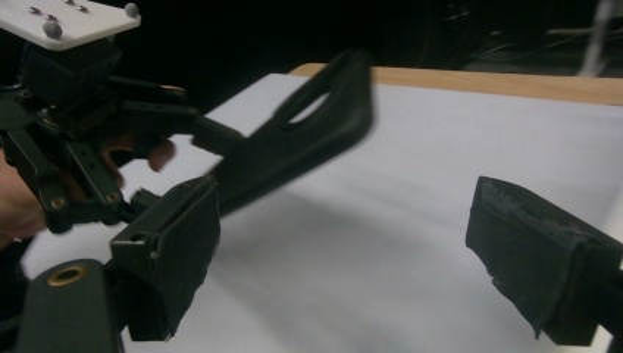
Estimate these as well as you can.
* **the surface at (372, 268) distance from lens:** 25.0 centimeters
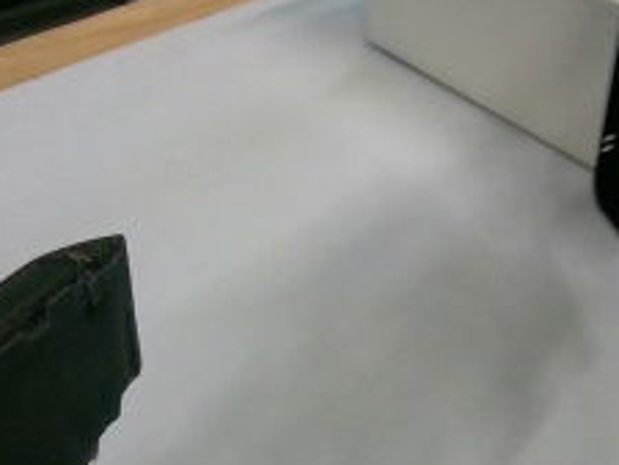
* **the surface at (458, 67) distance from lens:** 36.4 centimeters
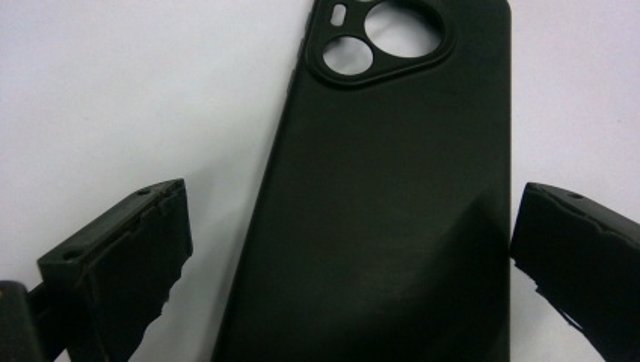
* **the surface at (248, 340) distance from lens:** 8.6 centimeters
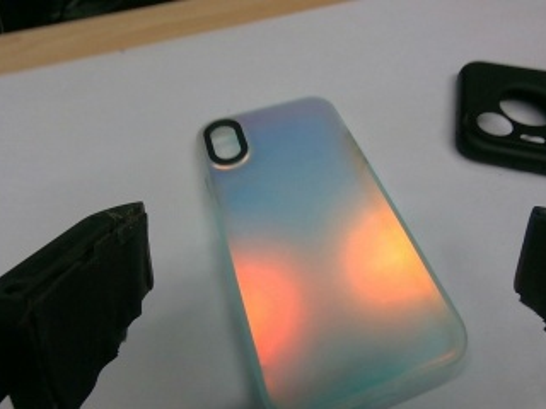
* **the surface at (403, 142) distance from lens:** 19.0 centimeters
